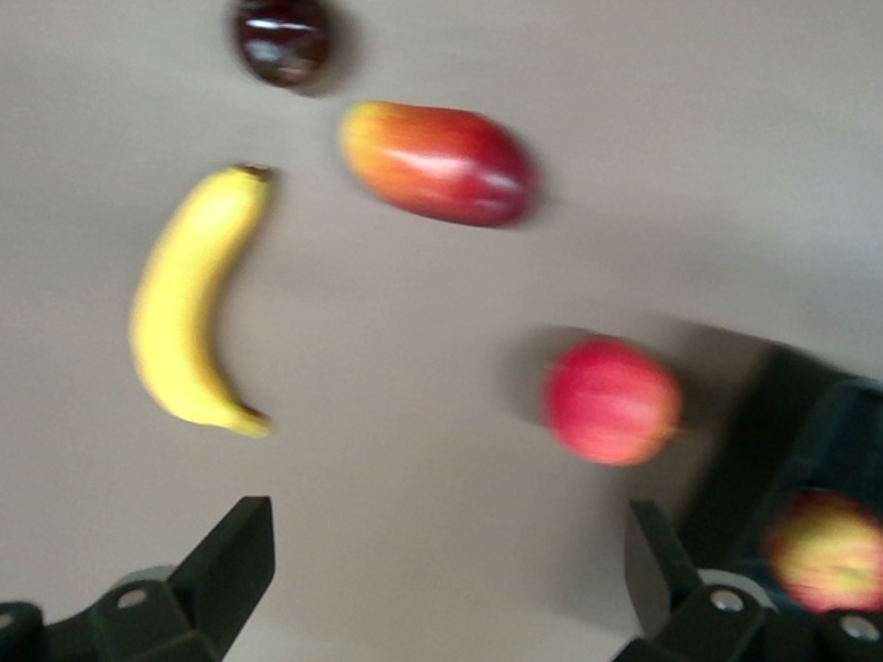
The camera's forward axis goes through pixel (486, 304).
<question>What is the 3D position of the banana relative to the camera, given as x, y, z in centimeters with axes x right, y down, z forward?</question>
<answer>(-19.6, 0.1, 39.4)</answer>
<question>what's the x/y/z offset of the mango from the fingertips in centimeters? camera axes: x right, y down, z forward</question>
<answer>(-1.7, -14.2, 17.4)</answer>
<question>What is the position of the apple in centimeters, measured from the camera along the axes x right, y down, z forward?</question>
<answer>(21.9, 15.6, 37.2)</answer>
